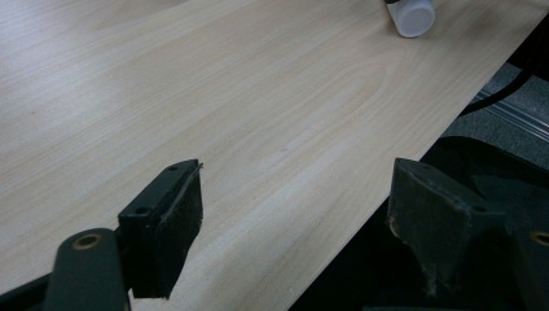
How distant is the point at [282, 235] from the point at [178, 231] (cm)? Roughly is fine. Just the number. 7
Checking: how far is the point at [342, 184] from my camera right now (cm)? Roughly is fine. Just the number. 15
Give an estimate of the distance between the point at [347, 97] and the point at [258, 141]. I need it in cm. Roughly is fine. Just the number. 7
From this vantage point, how far off is the point at [290, 259] (cm)? Roughly is fine. Just the number. 13
Which is at a greater distance from the camera, the point at [347, 97] or the point at [282, 235]? point at [347, 97]
Need to know if the point at [258, 141] is further from the camera than the point at [398, 42]. Reply YES or NO. NO.
At what distance from the camera does the point at [178, 231] appear (cm)? Roughly is fine. Just the number. 8
